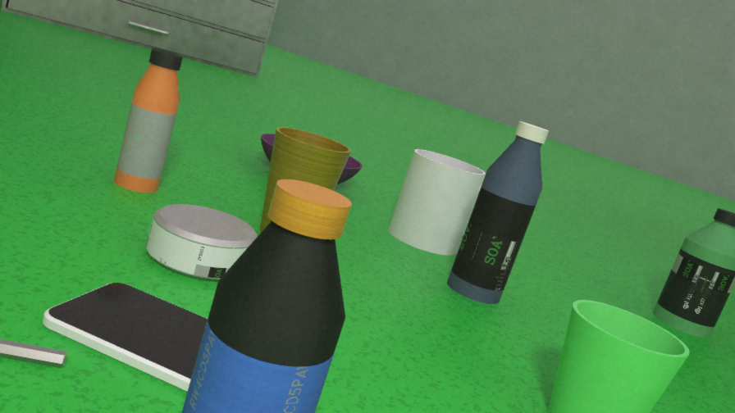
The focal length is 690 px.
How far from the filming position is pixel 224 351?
10.21 inches

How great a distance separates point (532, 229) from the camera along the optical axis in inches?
44.90

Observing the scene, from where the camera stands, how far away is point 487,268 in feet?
2.244

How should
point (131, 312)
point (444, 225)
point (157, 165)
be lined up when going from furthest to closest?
point (444, 225) → point (157, 165) → point (131, 312)

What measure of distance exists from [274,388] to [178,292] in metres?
0.264

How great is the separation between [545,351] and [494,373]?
9.9cm

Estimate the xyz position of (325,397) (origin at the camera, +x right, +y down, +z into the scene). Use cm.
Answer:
(-2.6, 11.7, 42.3)

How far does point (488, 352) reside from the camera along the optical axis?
57.2cm

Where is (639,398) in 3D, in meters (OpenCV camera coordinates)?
(0.177, 0.125, 0.450)

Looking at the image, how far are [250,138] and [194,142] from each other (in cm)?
16.5

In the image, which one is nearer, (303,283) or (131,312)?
(303,283)

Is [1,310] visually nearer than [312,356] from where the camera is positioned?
No

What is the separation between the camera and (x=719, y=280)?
0.803 metres

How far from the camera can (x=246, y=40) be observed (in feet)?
6.762

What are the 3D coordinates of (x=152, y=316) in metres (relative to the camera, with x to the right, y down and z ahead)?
(-0.135, 0.069, 0.436)

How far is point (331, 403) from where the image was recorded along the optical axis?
0.419 m

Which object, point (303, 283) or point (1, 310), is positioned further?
point (1, 310)

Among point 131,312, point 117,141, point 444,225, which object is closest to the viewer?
point 131,312

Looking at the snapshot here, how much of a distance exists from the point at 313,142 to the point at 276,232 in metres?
0.462

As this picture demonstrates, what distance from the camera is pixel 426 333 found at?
57.1cm

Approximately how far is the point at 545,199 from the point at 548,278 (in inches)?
26.62

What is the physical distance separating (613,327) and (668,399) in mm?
138

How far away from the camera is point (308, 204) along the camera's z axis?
25.3 centimetres
